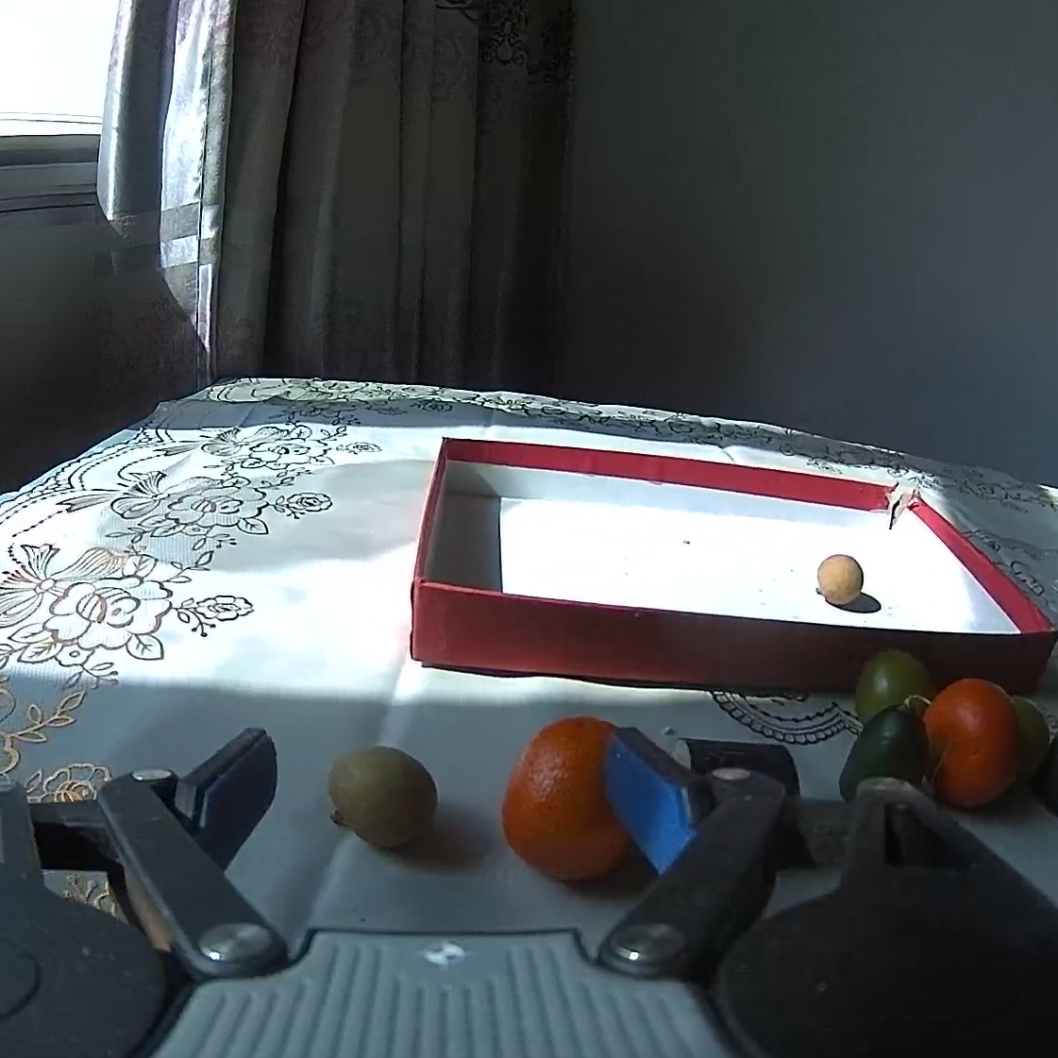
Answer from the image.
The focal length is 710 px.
Straight-line distance, the red tray at (652, 636) to the orange at (561, 798) (mm)?
Answer:
104 millimeters.
Work out whether the floral tablecloth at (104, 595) or the red tray is the more distant one.
Answer:
The floral tablecloth.
Find the true width of the brown kiwi. Report lengths in mm.
Answer:
31 millimeters.
